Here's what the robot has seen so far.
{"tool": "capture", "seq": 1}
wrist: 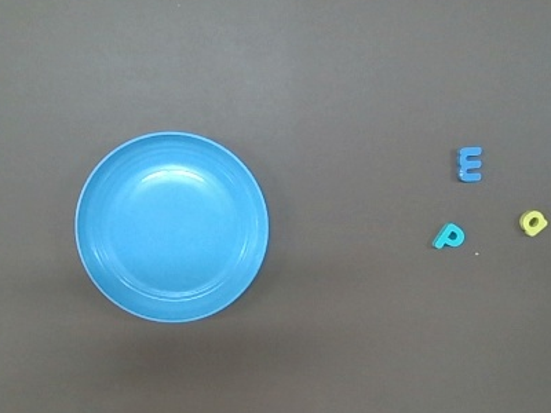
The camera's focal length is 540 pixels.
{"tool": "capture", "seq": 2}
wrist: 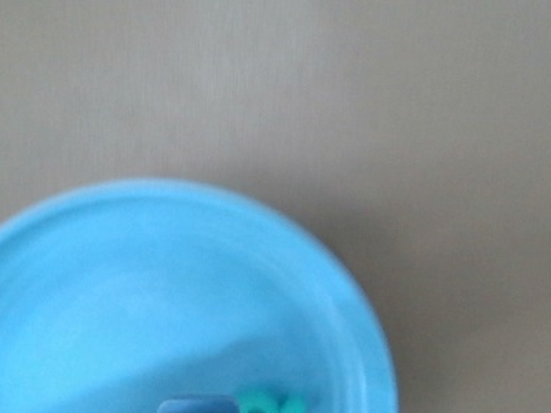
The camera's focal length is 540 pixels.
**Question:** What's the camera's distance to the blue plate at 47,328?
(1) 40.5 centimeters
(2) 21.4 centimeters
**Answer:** 2

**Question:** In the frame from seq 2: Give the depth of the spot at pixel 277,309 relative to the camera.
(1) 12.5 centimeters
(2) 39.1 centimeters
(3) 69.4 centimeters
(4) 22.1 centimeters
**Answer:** 4

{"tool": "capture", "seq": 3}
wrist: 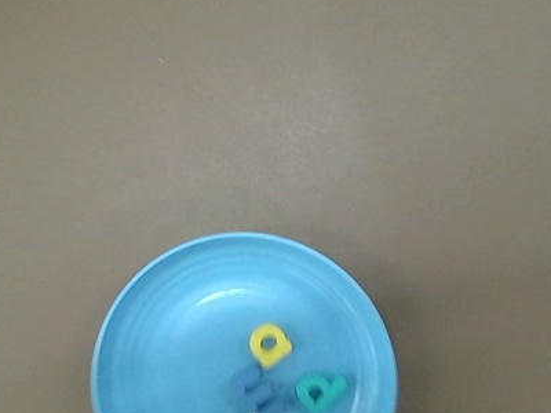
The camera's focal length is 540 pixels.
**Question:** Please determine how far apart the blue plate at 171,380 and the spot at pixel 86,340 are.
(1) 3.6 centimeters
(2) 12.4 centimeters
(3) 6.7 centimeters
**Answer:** 3

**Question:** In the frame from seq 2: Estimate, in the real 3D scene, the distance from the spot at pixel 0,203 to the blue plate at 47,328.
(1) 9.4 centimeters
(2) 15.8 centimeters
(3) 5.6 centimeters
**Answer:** 3

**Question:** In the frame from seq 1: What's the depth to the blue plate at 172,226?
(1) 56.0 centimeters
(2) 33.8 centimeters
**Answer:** 1

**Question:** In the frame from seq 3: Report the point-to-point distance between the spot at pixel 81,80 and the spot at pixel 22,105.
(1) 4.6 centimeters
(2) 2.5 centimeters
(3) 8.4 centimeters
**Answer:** 1

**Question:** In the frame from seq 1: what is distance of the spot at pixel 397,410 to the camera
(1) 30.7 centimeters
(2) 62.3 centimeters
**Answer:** 2

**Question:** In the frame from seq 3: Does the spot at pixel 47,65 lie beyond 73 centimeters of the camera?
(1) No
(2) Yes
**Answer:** 1

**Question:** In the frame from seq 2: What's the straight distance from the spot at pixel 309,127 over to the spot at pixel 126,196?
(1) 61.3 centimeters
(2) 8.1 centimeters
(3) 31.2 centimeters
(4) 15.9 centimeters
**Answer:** 2

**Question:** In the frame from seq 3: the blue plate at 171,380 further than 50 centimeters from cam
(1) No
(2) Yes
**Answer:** 1

